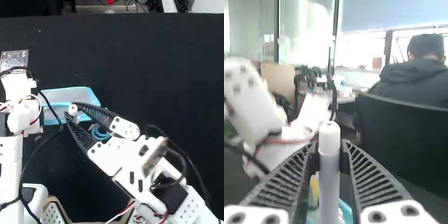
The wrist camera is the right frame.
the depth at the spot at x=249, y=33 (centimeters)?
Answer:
237.2 centimeters
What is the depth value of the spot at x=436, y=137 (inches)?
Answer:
23.9 inches
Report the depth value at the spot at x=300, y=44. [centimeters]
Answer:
269.5 centimeters
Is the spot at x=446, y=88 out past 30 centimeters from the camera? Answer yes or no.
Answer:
yes
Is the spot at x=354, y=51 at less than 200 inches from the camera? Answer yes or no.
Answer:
yes
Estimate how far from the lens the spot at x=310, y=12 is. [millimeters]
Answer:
2695 millimeters
